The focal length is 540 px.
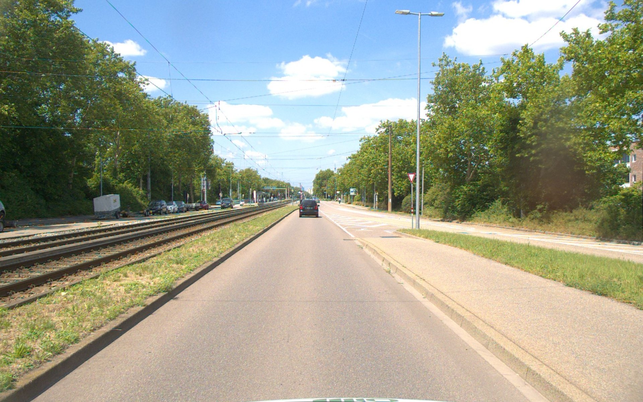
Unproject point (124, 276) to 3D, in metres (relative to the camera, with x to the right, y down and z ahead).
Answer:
(-3.55, 1.33, 9.50)

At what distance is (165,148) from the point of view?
75.7 meters

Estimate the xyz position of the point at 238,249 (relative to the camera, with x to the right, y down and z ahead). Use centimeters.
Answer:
(-260, 145, 1594)

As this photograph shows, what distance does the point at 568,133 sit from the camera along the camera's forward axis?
127ft

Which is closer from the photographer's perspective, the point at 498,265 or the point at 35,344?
the point at 35,344

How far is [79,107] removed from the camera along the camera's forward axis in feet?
168

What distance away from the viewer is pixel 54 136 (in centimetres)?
4458

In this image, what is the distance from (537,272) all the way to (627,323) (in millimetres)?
4029

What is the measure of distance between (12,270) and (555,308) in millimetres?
10610

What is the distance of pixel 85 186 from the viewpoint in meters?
60.6

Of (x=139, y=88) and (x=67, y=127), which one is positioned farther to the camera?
(x=139, y=88)

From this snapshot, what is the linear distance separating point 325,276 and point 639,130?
30433mm

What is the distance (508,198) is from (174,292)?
117 feet

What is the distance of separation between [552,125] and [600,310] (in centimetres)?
2868

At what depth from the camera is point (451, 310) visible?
732 cm

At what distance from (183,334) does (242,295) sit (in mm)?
2542

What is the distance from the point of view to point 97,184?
2407 inches

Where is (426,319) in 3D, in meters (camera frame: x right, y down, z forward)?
(1.28, 1.49, 6.94)

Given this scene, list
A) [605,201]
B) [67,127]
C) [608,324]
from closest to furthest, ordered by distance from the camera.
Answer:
[608,324]
[605,201]
[67,127]

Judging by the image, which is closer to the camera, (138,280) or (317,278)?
(138,280)

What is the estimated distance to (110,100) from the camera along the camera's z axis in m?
55.6

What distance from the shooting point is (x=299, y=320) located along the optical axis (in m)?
6.78

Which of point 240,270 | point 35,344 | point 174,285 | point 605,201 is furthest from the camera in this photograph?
point 605,201
